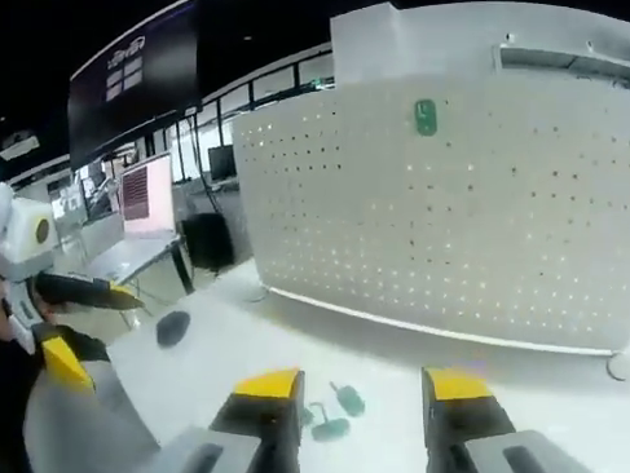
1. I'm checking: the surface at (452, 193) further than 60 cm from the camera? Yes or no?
No.
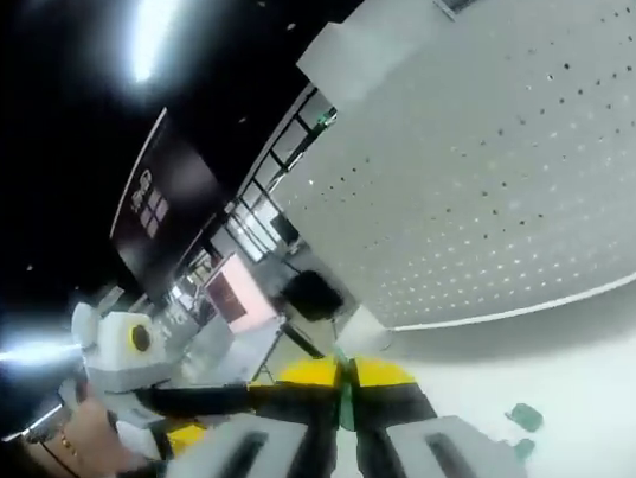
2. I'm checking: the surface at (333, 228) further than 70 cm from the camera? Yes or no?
No.
